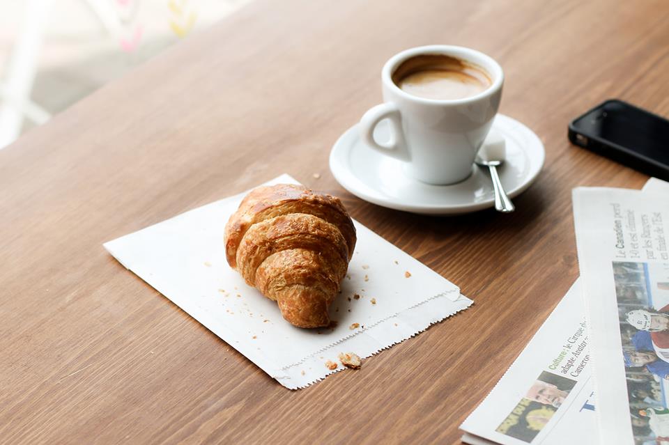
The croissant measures 0.092 m across.
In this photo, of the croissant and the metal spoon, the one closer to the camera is the croissant.
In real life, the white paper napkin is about 0.225 m long.
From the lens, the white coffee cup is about 0.741 m away.
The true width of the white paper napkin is 0.122 m.
